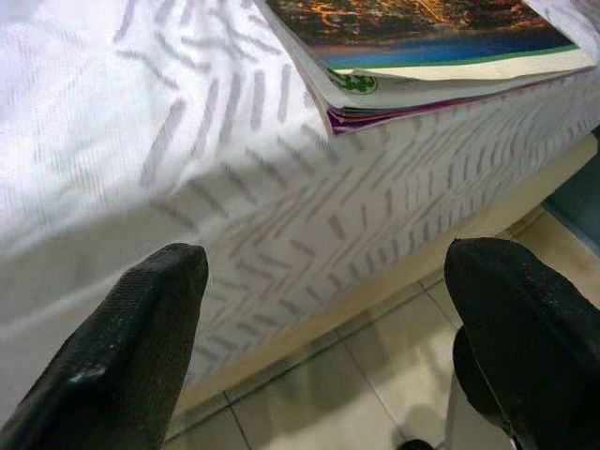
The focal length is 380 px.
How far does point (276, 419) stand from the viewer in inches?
20.12

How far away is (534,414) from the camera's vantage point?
0.065 meters

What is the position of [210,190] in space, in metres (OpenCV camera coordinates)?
(-0.038, -0.014, 0.155)

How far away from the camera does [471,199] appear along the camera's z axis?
12.76 inches

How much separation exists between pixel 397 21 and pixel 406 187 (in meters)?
0.096

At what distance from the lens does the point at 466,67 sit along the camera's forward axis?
0.645ft

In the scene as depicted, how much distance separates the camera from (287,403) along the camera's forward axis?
52.5 cm

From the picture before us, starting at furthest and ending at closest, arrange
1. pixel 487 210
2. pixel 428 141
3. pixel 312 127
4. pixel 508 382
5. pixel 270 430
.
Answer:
pixel 270 430
pixel 487 210
pixel 428 141
pixel 312 127
pixel 508 382

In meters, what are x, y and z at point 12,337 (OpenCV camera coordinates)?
(-0.111, 0.043, 0.144)

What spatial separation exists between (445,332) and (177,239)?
1.909 ft

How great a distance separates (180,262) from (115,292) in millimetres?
18

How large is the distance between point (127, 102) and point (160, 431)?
0.116 meters

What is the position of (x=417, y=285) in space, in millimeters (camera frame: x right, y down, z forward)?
(203, 107, 673)

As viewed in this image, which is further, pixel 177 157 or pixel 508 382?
pixel 177 157

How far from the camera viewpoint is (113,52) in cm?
14.9

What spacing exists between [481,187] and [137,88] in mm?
276

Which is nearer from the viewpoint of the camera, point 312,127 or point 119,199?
point 119,199

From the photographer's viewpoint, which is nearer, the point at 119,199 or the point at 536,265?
the point at 536,265

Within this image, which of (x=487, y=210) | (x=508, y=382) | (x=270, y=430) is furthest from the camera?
(x=270, y=430)

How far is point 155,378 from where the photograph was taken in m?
0.066

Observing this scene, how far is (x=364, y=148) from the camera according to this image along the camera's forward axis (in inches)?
7.42

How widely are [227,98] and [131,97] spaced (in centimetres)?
3.6

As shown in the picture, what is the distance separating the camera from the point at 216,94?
0.504ft
